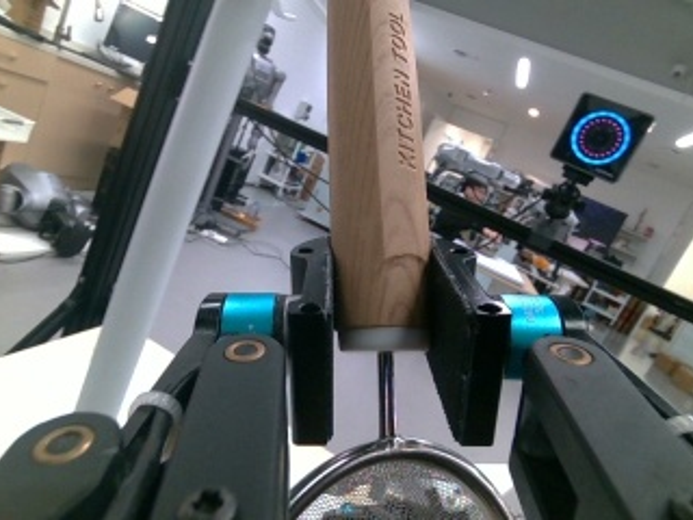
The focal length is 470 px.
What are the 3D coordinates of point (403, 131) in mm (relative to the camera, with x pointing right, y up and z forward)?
(14, 32, 116)

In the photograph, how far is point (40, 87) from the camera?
2.532 meters

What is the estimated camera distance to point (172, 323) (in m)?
2.075

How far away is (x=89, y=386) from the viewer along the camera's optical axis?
0.191m

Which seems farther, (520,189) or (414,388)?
(520,189)

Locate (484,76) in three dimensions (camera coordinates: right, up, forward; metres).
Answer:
(1.547, 2.067, 5.330)

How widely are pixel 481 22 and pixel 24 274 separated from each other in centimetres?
510.4

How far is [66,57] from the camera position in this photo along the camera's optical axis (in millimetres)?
2603

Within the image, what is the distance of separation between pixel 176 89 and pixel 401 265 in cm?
130.6

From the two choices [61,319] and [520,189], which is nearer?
[61,319]

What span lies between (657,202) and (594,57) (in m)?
1.832

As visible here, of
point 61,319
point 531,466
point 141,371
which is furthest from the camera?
point 61,319

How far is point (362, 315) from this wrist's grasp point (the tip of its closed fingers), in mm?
17

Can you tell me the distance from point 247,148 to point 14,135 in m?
2.723

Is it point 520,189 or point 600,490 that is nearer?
point 600,490

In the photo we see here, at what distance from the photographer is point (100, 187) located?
9.759ft

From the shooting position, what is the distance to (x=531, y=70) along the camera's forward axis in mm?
5167

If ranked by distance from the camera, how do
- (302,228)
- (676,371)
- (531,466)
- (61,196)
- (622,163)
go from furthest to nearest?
(676,371)
(302,228)
(61,196)
(622,163)
(531,466)

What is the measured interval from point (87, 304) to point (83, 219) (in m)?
1.105

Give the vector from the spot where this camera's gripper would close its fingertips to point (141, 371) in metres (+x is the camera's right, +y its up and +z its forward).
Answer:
(-0.274, -0.138, 0.490)

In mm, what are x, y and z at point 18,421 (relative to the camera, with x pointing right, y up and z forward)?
(-320, -157, 446)

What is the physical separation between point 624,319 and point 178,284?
18.667 ft

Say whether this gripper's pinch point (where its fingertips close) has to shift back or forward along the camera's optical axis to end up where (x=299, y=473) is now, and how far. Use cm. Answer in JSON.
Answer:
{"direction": "forward", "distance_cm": 44.3}

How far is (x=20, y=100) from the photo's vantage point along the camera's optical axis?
2.464 meters

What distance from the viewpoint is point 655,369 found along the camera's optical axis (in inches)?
215.27

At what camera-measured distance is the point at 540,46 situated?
5062 millimetres

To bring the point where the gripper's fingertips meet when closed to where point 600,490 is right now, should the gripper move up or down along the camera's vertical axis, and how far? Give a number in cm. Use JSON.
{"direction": "down", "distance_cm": 1.8}
